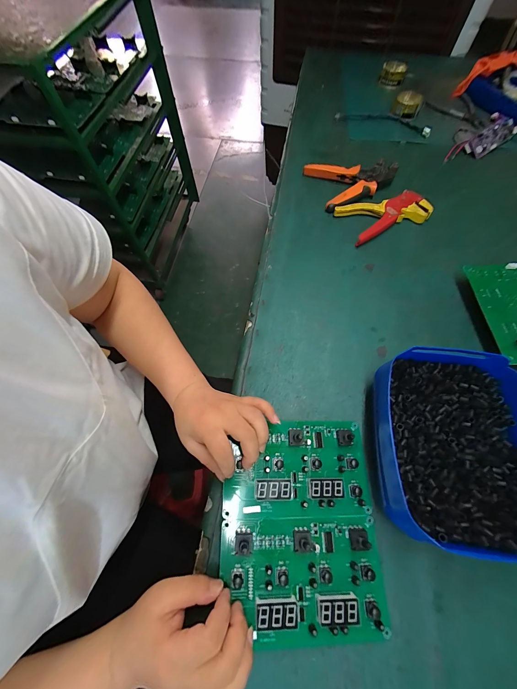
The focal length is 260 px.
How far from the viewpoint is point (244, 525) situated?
27.5 cm

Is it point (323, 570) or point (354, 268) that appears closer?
point (323, 570)

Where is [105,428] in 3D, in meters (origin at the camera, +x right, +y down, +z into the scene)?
(-0.122, 0.067, 0.208)

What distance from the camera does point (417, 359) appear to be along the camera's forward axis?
0.33 m

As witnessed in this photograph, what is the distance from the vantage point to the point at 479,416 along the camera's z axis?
0.30 m

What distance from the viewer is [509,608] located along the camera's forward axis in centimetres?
26.9

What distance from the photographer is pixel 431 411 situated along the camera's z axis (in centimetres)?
30.0

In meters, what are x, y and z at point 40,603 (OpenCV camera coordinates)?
(-0.140, 0.167, 0.168)

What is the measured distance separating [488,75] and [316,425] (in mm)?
1035

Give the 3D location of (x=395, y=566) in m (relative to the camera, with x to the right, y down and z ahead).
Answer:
(0.148, 0.239, 0.281)

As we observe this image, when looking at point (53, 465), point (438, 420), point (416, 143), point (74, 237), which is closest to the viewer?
point (53, 465)

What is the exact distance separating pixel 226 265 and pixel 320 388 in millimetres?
1137

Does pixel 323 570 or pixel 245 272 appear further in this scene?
pixel 245 272

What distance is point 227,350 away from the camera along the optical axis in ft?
3.80

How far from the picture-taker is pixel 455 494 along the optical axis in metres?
0.27

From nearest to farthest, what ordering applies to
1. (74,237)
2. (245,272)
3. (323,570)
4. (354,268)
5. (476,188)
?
(74,237) → (323,570) → (354,268) → (476,188) → (245,272)

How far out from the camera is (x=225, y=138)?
1.91m

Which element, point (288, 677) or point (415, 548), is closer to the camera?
point (288, 677)

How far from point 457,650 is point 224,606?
233mm

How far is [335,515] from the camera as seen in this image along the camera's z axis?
0.29 metres

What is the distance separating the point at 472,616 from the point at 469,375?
24.6cm

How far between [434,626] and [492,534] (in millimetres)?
111

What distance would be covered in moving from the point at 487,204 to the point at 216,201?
4.900 ft
